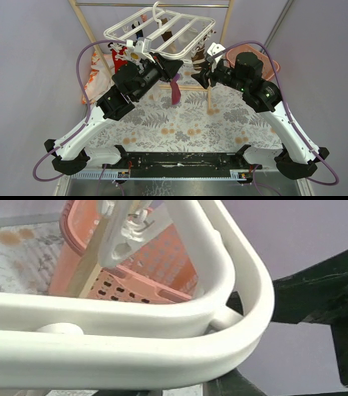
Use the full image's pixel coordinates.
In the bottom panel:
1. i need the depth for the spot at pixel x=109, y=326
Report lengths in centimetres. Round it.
10 centimetres
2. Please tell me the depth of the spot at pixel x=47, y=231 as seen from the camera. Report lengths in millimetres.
862 millimetres
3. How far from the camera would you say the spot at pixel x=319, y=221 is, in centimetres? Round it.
74 centimetres
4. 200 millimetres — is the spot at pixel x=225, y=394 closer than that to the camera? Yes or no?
Yes
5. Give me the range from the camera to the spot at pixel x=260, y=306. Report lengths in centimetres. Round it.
12 centimetres
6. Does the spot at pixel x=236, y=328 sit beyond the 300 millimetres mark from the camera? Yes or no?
No
